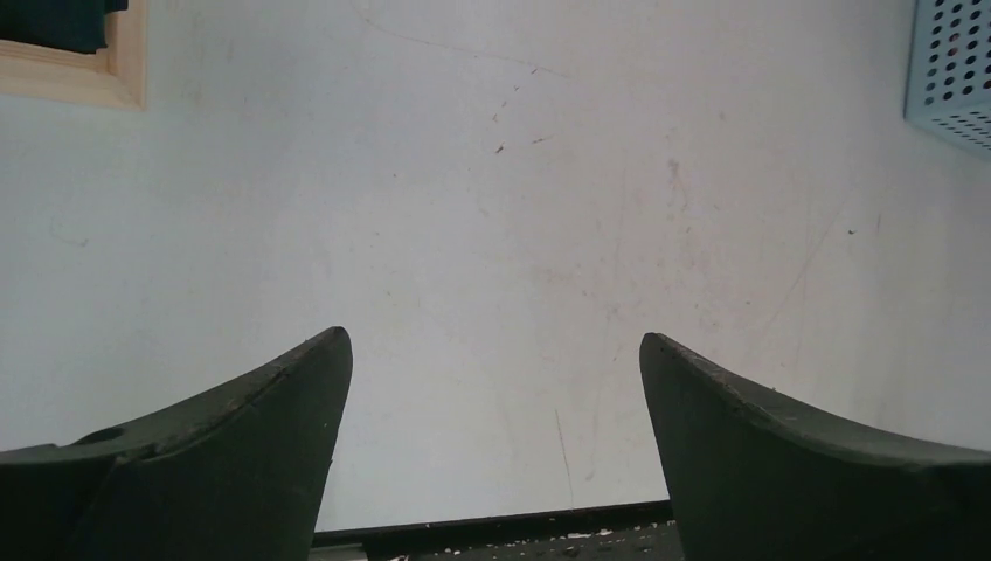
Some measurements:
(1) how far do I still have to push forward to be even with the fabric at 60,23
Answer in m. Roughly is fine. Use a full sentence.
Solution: The axial distance from the jaws to the fabric at 60,23 is 0.13 metres.
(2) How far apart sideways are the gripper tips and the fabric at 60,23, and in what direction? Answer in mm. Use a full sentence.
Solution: The left/right gap between the gripper fingers and the fabric at 60,23 measures 172 millimetres left.
